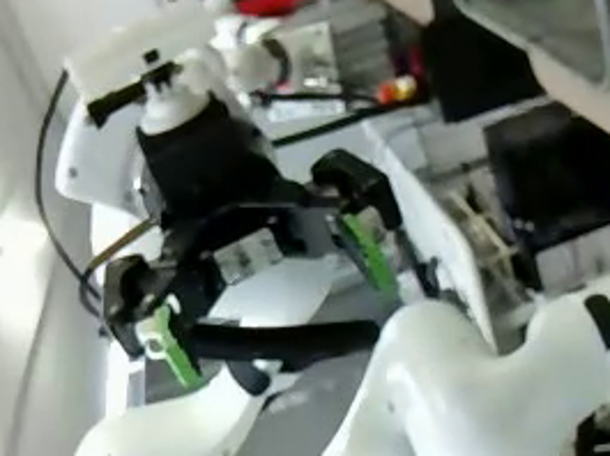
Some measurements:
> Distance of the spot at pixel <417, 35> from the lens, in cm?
The distance from the camera to the spot at pixel <417, 35> is 177.2 cm.
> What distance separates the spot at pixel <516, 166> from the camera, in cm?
From the viewpoint of this photo, the spot at pixel <516, 166> is 259.6 cm away.
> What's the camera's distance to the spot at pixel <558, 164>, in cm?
From where the picture was taken, the spot at pixel <558, 164> is about 253.1 cm away.
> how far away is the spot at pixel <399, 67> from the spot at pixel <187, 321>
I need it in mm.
A straight line from the spot at pixel <187, 321> to the spot at pixel <399, 67> would be 1633 mm long.
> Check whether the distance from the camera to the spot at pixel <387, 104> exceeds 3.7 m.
No
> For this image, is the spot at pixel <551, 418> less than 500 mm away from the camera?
No
